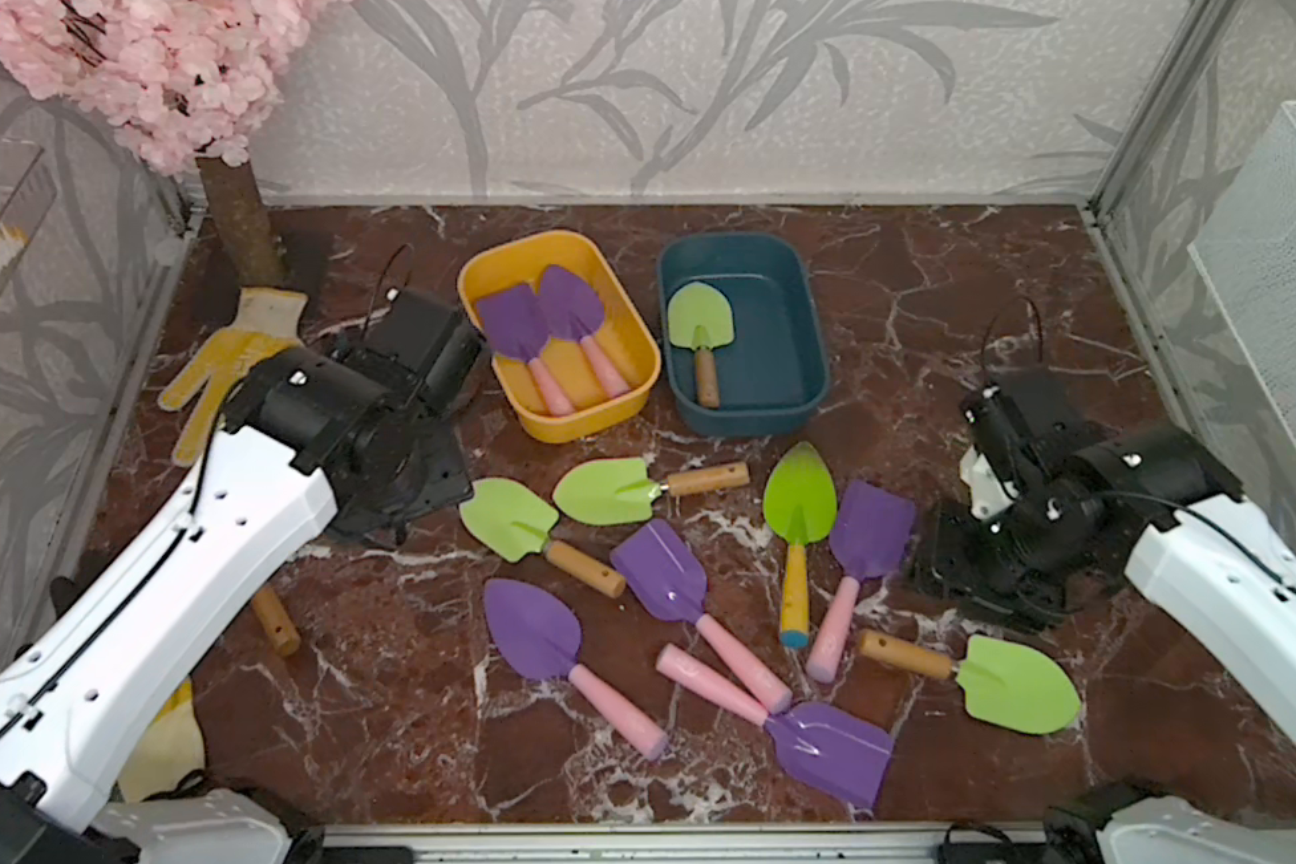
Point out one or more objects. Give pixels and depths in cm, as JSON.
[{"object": "green square shovel wooden handle", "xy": [699, 317], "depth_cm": 110.8}, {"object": "yellow storage box", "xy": [571, 352], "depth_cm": 108.5}, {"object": "green shovel", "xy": [270, 611], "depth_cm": 87.6}, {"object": "dark teal storage box", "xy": [773, 378], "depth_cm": 104.6}, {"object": "green trowel yellow handle", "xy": [798, 497], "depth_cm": 96.9}]
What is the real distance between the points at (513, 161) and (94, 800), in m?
0.899
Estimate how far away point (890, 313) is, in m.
1.124
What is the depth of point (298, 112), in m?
1.170
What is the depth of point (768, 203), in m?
1.242
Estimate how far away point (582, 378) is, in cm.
106.2
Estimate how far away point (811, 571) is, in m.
0.917
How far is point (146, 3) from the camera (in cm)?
76.9
